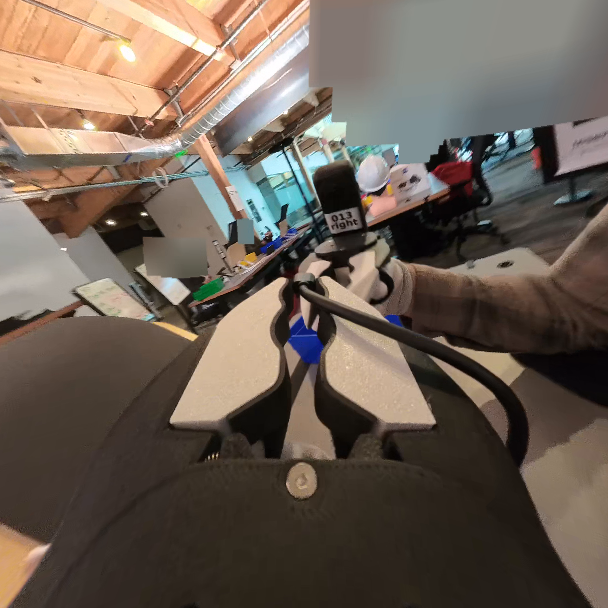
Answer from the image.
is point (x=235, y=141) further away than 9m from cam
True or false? false
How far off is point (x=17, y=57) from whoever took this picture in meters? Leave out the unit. 2.38
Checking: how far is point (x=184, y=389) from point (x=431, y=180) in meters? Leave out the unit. 2.54
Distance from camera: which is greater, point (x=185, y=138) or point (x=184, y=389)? point (x=185, y=138)
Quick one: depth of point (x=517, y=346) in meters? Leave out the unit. 0.37
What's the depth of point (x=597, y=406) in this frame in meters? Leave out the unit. 0.32
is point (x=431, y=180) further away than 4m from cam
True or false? false
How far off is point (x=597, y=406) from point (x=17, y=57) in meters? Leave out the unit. 4.39
